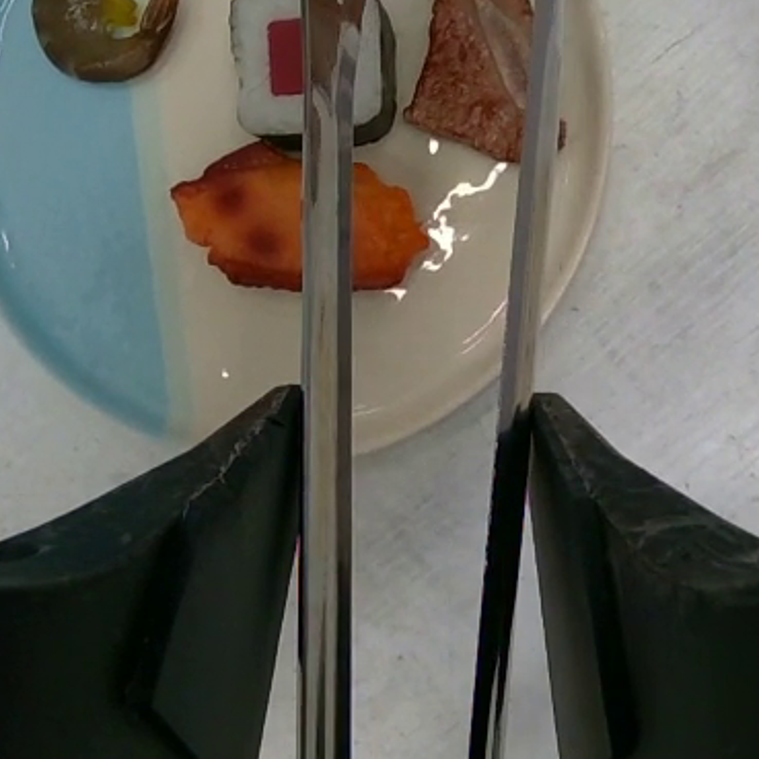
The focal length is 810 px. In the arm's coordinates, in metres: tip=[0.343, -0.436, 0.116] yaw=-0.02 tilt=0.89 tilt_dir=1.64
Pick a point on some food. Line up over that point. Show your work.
Food: pixel (79, 7)
Where the gripper would land: (465, 376)
Offset right in the picture ~ -0.118 m
Offset up in the picture ~ 0.112 m
Picture right, in the arm's axes = (cos(yaw), sin(yaw)) = (cos(-0.02), sin(-0.02)) = (1.000, -0.020)
Picture up, in the arm's axes = (-sin(yaw), cos(yaw)) = (0.020, 1.000)
Move = offset right * picture right + offset up * picture up = -0.118 * (1.000, -0.020) + 0.112 * (0.020, 1.000) = (-0.116, 0.114) m
Goal = tip + move = (0.343, -0.436) + (-0.116, 0.114) = (0.227, -0.322) m
Length of the move = sqrt((-0.116)**2 + 0.114**2) = 0.163 m
Lined up before the move (within 0.02 m)? 0.163 >= 0.02, so no
